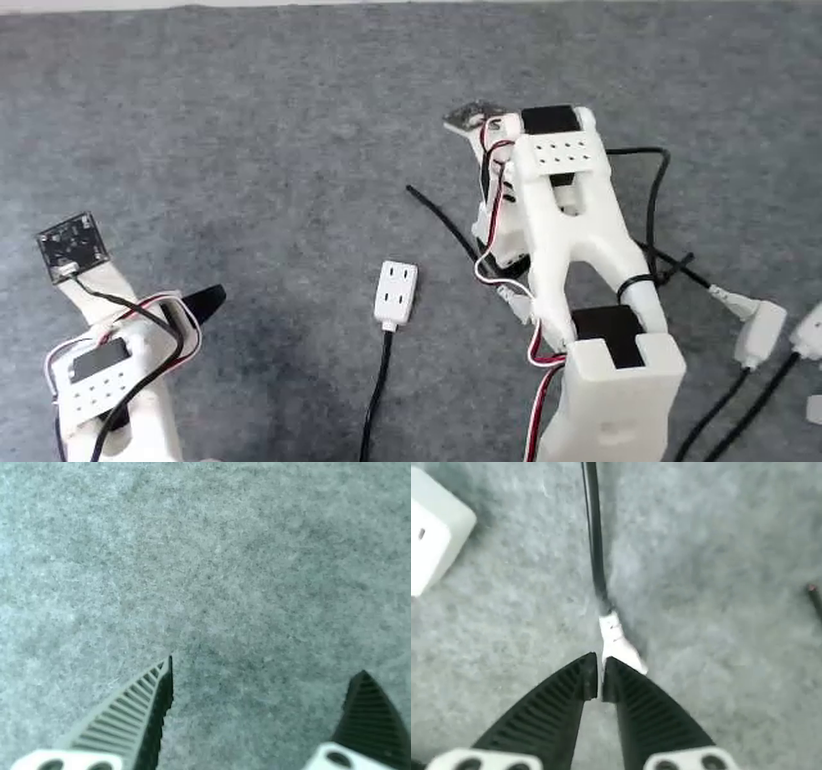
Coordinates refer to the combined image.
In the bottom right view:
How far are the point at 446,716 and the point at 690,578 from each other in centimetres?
19.8

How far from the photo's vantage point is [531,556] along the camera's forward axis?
0.474ft

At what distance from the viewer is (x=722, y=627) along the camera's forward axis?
16.0cm

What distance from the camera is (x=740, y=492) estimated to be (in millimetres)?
122

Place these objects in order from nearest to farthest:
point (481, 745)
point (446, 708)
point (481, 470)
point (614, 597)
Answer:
point (481, 745), point (481, 470), point (614, 597), point (446, 708)

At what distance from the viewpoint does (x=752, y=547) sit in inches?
5.29

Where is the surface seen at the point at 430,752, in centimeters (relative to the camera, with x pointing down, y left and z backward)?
(11.5, 15.7, -25.0)

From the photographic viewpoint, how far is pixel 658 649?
0.561ft

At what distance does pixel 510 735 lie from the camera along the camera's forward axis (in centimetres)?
8.4

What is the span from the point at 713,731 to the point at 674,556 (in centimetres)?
13.8

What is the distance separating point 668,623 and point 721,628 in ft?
0.094

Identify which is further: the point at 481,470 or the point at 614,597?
the point at 614,597

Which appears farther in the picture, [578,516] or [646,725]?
[578,516]

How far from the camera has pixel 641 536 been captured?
134mm

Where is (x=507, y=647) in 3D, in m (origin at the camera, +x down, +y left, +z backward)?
(0.019, 0.065, -0.178)

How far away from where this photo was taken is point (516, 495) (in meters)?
0.129

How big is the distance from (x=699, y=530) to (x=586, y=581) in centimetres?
5.8
